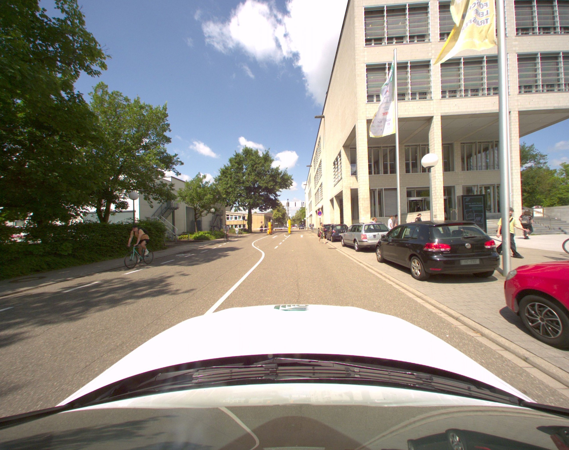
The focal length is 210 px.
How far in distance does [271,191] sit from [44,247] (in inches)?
1460

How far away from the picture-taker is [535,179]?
44.7 m

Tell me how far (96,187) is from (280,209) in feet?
230

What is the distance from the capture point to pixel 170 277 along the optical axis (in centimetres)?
646

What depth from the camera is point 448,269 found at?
488 centimetres

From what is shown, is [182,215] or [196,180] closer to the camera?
[196,180]

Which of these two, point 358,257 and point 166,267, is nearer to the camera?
point 166,267

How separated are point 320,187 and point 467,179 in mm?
23549

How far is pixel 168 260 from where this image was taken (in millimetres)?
10457

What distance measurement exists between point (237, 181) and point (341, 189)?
26342 mm

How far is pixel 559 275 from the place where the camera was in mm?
2413

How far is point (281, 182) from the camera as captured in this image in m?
41.6

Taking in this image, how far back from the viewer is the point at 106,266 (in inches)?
361

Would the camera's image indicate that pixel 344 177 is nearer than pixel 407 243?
No

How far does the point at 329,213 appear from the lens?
3086cm

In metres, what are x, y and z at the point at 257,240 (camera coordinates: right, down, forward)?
(-3.47, 1.77, 23.53)

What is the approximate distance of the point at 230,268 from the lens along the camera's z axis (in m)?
7.67

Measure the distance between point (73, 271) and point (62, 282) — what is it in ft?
6.02

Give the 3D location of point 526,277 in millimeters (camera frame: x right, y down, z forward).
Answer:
(3048, 679, 2726)

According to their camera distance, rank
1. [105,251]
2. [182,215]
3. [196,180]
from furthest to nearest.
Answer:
[182,215] > [196,180] > [105,251]

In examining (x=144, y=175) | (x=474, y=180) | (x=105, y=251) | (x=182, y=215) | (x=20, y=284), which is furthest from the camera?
(x=182, y=215)

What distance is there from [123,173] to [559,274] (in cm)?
1976

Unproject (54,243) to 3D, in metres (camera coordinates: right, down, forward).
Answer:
(-9.60, 0.79, 8.75)
